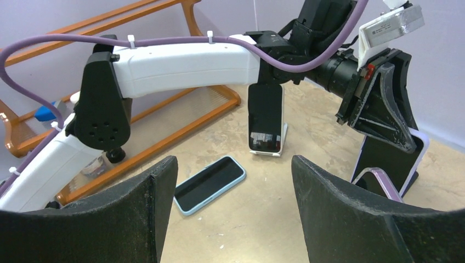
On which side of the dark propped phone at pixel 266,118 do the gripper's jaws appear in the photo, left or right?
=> left
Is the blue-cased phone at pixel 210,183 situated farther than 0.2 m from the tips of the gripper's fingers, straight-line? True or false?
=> true
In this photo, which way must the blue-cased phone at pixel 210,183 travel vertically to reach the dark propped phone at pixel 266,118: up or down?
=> up
